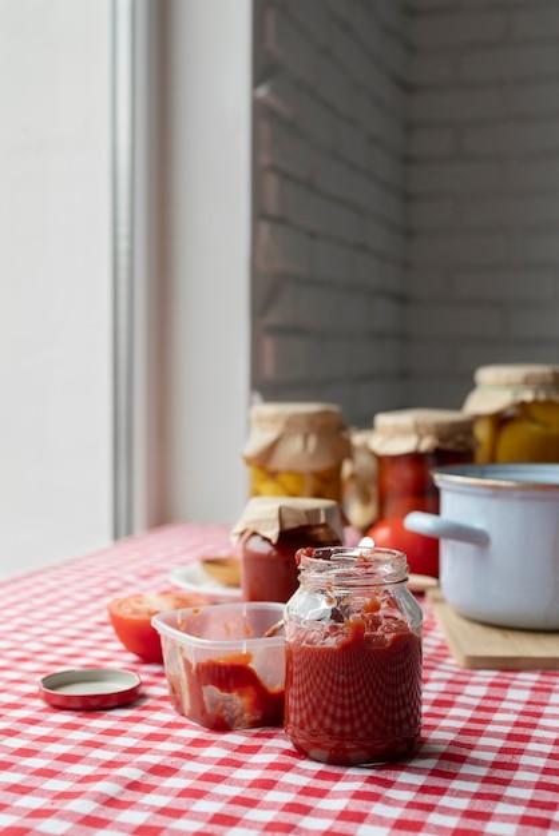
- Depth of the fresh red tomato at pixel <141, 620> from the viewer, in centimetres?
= 131.3
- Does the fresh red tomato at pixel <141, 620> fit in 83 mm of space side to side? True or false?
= true
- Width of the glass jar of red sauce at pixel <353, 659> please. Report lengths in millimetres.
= 84
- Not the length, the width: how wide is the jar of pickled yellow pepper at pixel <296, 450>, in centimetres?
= 9.6
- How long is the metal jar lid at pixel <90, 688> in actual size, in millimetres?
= 71
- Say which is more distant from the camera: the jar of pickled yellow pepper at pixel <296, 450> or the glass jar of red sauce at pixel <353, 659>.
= jar of pickled yellow pepper
